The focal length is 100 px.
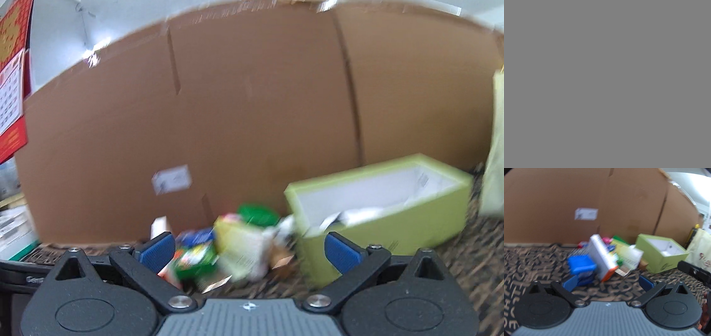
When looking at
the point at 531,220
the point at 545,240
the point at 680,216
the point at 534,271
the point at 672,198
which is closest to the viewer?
the point at 534,271

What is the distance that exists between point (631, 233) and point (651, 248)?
15.8cm

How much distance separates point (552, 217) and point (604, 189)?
0.729 feet

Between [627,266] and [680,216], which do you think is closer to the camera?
[627,266]

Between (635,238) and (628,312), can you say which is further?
(635,238)

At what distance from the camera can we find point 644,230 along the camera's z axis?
1.609 feet

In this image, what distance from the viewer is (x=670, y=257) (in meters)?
0.305

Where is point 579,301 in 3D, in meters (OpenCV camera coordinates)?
(-0.021, 0.037, 0.064)

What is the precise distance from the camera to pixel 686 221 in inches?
22.35

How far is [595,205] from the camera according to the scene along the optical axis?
0.334 m

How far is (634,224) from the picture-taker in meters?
0.446

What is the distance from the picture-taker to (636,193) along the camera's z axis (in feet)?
1.168

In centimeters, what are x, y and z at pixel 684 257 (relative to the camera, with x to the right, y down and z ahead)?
(39.7, 2.7, 38.4)

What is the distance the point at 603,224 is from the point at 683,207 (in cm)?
61.6

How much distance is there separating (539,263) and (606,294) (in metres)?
0.221

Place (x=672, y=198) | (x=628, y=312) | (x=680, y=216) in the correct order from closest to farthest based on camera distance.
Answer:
(x=628, y=312) < (x=672, y=198) < (x=680, y=216)

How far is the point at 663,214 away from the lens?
467mm

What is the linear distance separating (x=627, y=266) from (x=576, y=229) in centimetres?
24.3

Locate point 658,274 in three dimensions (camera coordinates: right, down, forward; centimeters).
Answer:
(19.9, 9.0, 33.5)

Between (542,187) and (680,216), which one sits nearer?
(542,187)

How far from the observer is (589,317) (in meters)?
0.048

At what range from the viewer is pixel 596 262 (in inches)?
10.38

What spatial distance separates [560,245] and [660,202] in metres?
0.537
